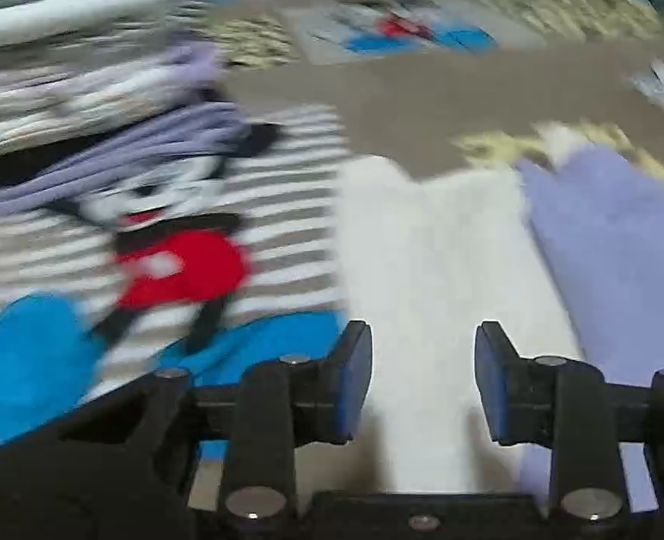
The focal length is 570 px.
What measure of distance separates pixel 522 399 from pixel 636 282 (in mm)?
183

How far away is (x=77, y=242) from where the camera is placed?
34.9 cm

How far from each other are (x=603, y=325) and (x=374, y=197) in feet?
0.52

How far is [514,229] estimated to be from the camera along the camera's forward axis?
11.42 inches

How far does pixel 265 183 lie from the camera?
1.241ft

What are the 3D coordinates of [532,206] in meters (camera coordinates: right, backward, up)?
(0.110, -0.300, 0.034)

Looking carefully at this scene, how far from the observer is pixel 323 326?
268 millimetres

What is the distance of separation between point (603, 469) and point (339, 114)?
1.437 feet

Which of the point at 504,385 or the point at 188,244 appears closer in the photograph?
the point at 504,385

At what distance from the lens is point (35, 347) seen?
268 millimetres

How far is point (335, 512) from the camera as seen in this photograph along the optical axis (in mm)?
66

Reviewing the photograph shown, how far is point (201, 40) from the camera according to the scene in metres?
0.43

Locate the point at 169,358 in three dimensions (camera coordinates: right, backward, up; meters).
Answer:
(-0.077, -0.257, -0.042)

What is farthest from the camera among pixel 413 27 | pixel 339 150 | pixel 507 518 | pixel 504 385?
pixel 413 27

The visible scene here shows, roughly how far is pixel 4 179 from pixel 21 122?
0.05 metres

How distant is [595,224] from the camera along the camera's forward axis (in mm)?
283

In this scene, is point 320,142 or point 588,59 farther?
point 588,59

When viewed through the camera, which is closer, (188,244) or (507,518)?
(507,518)

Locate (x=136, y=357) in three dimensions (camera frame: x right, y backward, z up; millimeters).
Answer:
(-94, -259, -43)

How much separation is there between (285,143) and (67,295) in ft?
0.67

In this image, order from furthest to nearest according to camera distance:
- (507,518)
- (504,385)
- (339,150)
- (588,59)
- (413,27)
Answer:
(413,27)
(588,59)
(339,150)
(504,385)
(507,518)

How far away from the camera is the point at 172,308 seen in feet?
0.94

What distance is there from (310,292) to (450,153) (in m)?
0.17
